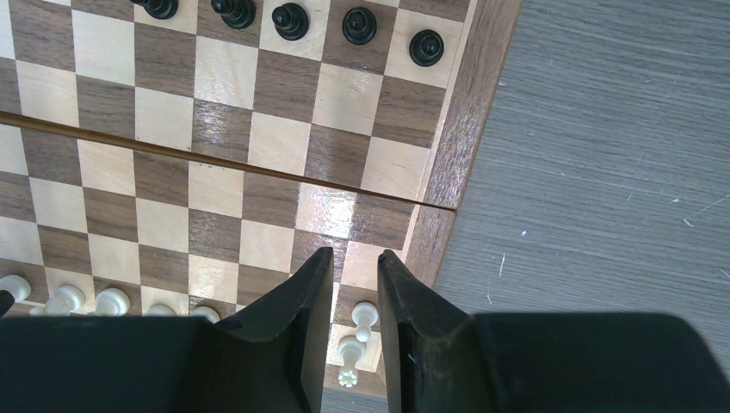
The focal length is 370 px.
What distance is pixel 328,72 from the camera at?
A. 25.7 cm
B. 36.9 cm
C. 53.0 cm
D. 17.9 cm
Answer:
D. 17.9 cm
How far off is pixel 395,212 from whoever took this picture?
A. 20.1 cm
B. 12.2 cm
Answer:
A. 20.1 cm
depth from camera for pixel 507,76
A. 9.9 cm
B. 19.9 cm
C. 28.2 cm
D. 14.0 cm
Answer:
B. 19.9 cm
Depth reading at pixel 488,82?
A. 17.6 cm
B. 36.6 cm
Answer:
A. 17.6 cm
